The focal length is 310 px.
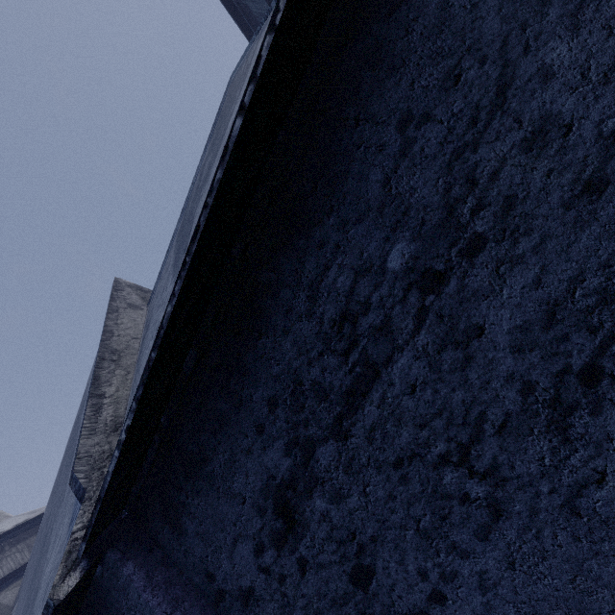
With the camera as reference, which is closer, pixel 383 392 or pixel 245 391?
pixel 383 392

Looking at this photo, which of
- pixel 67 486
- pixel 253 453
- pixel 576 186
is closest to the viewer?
pixel 576 186

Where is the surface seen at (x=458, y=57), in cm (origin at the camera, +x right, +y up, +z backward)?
(97, 160, -196)

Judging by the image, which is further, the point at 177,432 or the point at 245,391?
the point at 177,432

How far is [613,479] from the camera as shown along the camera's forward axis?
67.7 inches

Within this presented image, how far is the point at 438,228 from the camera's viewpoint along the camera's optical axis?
204 centimetres

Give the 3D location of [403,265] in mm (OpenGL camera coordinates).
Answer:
(662, 289, -2129)

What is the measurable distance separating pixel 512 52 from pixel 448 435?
2.41 metres

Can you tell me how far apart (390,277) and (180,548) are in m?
3.27

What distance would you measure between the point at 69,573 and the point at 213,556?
4.12 feet

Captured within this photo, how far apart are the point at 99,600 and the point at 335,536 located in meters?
2.55

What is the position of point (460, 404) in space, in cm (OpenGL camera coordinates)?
(100, -63, -201)

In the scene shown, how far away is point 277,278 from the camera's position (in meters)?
2.52

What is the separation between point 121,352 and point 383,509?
5524mm

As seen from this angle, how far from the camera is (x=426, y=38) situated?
2.04 metres

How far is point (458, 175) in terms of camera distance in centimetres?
198

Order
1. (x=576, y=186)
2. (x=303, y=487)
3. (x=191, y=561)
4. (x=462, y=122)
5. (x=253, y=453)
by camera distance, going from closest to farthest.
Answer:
(x=576, y=186) < (x=462, y=122) < (x=303, y=487) < (x=253, y=453) < (x=191, y=561)

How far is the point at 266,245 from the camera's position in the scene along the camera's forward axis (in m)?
2.55

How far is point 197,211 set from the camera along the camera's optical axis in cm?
441

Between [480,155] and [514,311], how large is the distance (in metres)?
1.00

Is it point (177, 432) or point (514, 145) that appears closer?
point (514, 145)

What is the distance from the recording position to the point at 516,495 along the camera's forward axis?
1.90 metres

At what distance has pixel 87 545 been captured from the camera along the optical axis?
2.84 metres
